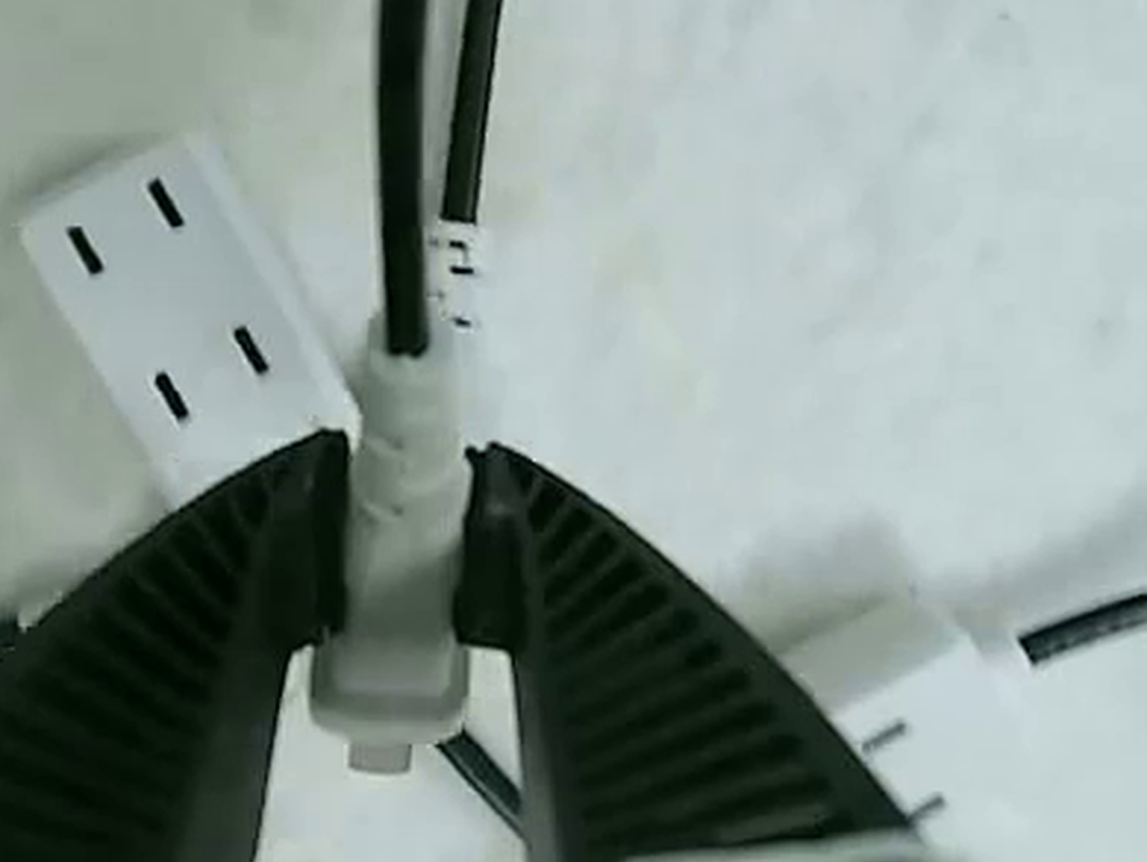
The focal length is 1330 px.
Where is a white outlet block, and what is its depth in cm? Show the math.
Location: (169, 319)
Endpoints: (94, 371), (280, 264)
Span in the image = sqrt((280 - 94)**2 + (371 - 264)**2) = 215 px
True span ~ 3.2 cm
Depth = focal length * true span / span in the image = 1330 * 3.2 / 215 = 19.8 cm
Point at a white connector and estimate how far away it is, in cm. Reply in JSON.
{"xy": [907, 689], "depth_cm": 18.8}
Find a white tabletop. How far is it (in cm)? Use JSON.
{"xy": [969, 57], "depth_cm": 20.0}
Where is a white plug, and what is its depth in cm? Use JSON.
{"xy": [386, 651], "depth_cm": 12.3}
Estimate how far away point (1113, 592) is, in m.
0.206
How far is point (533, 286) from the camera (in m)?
0.199
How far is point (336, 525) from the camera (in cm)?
12.6
